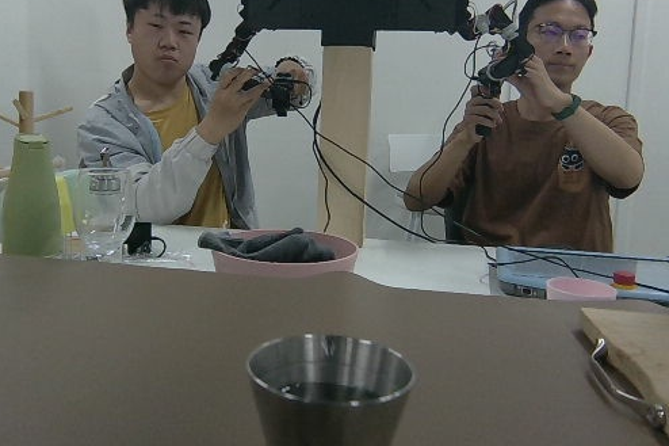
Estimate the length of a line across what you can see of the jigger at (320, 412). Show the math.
Real size ≈ 4.0 cm
Opposite edges: (257, 412), (401, 412)
Size in the image = 401 − 257 = 144 px
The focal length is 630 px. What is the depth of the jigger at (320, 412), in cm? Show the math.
Distance from the camera = focal length × real size ÷ size in the image = 630 × 4.0 ÷ 144 = 17.5 cm
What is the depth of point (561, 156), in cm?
155.2
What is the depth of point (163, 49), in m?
1.412
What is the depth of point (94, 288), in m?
0.611
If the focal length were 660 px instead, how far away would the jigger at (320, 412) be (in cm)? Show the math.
Distance from the camera = focal length × real size ÷ size in the image = 660 × 4.0 ÷ 144 = 18.3 cm
